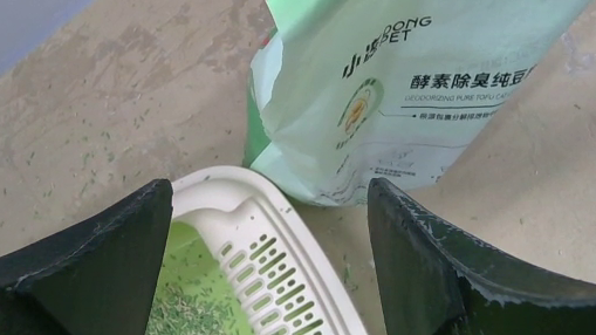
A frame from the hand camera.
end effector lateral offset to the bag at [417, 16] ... 75 mm right.
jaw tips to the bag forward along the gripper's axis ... 118 mm.
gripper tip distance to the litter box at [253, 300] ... 221 mm.
